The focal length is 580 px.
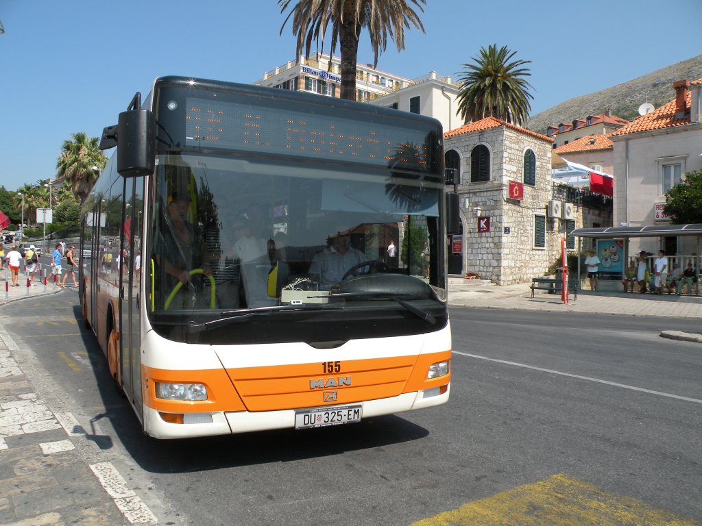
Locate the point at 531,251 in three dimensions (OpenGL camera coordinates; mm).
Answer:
(9269, 580, -29812)

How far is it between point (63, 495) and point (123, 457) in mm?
750

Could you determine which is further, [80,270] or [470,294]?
[470,294]

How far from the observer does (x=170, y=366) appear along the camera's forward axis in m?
3.81

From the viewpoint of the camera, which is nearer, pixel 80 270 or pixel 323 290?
pixel 323 290

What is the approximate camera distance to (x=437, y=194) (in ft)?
16.5

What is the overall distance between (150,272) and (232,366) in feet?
2.80

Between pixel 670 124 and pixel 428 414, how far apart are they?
30806 millimetres

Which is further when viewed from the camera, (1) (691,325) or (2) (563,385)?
(1) (691,325)

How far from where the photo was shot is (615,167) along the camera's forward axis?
32.3 m

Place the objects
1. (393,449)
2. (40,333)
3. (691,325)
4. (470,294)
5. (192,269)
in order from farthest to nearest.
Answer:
(470,294)
(691,325)
(40,333)
(393,449)
(192,269)

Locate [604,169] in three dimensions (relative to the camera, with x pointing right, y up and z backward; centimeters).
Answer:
(2117, 780, -4844)

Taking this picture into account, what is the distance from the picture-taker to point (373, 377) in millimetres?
4395

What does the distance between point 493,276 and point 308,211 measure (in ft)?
81.3

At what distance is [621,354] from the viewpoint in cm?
980

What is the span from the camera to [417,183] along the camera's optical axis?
490cm

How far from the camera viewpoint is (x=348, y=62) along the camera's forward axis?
19484 mm

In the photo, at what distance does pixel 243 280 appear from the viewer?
4117 mm

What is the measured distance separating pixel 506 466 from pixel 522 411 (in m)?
1.66

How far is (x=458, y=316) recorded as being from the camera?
1625 centimetres

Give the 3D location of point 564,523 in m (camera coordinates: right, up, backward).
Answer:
(1.26, -1.53, -3.42)

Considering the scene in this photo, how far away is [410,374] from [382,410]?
1.16 feet

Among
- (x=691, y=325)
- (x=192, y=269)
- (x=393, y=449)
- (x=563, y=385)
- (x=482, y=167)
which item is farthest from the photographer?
(x=482, y=167)
